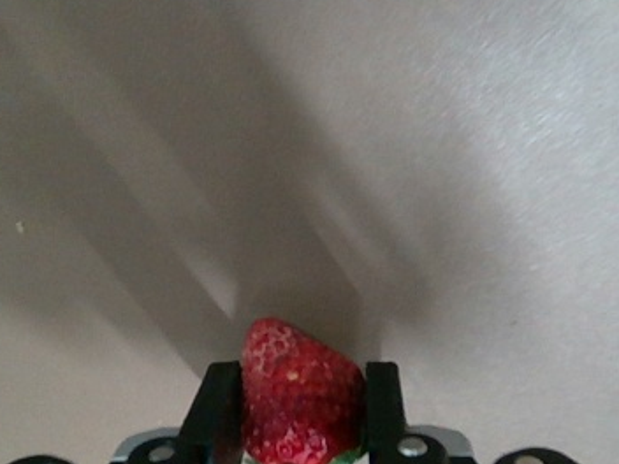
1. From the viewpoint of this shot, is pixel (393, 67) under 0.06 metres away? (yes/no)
No
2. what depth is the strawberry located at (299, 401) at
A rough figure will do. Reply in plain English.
Along the camera's viewing axis, the strawberry located at (299, 401) is 0.14 metres out.
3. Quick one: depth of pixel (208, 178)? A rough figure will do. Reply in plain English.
Pixel (208, 178) sits 0.15 metres from the camera.
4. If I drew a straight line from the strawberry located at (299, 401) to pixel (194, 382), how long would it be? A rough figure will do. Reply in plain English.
The straight-line distance between the strawberry located at (299, 401) and pixel (194, 382) is 0.04 metres.
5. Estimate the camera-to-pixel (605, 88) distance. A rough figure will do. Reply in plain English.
From the lens, pixel (605, 88) is about 0.13 metres away.
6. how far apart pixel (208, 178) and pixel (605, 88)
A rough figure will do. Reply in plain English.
A straight line from pixel (208, 178) to pixel (605, 88) would be 0.08 metres long.
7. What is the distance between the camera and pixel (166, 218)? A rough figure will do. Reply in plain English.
Pixel (166, 218) has a depth from the camera of 0.15 metres.
